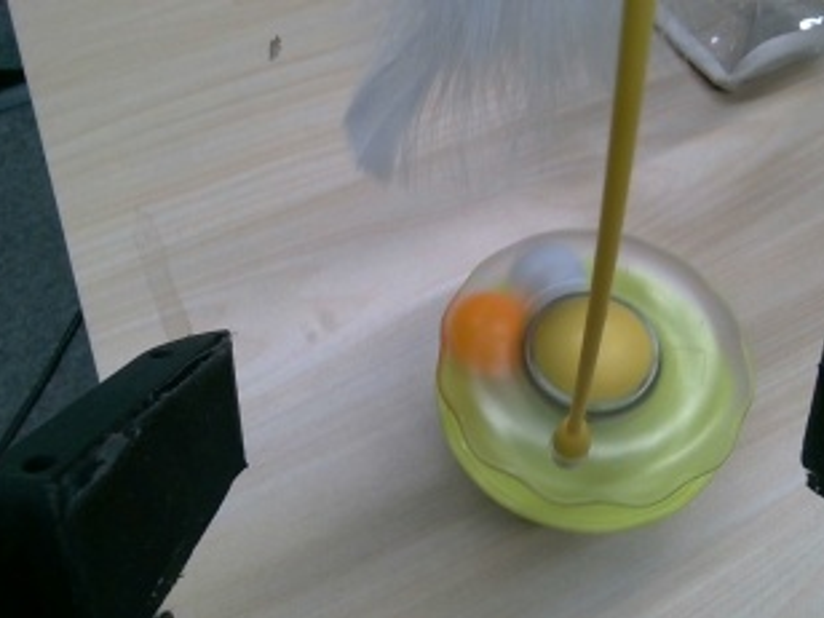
Can I get the width of the orange ball (millimeters)? No need to be exact. Digits only.
21
Compute the depth of the orange ball in camera coordinates. Use millimeters. No need to be exact. Digits only.
162
